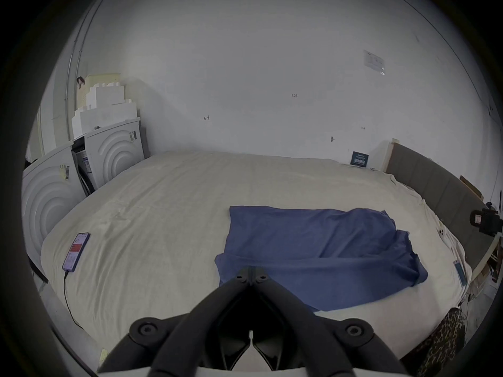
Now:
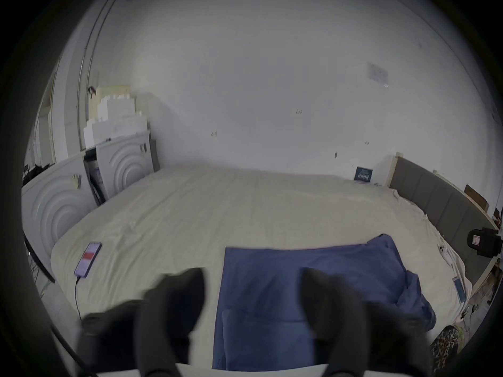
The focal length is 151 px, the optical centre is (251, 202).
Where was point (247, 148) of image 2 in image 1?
[241, 132]
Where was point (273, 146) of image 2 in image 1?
[267, 130]
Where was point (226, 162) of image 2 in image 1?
[219, 147]
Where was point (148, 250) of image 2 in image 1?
[139, 236]
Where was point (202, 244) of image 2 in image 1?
[198, 226]
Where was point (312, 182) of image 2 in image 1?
[308, 165]
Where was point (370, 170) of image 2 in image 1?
[366, 155]
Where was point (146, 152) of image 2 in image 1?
[136, 140]
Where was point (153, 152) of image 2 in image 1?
[143, 139]
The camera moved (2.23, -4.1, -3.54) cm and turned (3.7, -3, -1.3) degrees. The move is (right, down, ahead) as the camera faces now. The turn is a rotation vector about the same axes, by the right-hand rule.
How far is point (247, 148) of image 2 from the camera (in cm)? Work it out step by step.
Same point in image 1: (241, 132)
Lens distortion: small
With the camera's turn undone = (241, 132) rotated by (-3.7, 3, 1.3) degrees = (251, 144)
Shift in x = 251 - 247 = 4 px, too small to triangulate
Depth ≈ 112.4 cm
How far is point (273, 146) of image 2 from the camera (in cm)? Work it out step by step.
Same point in image 1: (267, 130)
Lens distortion: too large to triangulate
Depth ≈ 108.9 cm
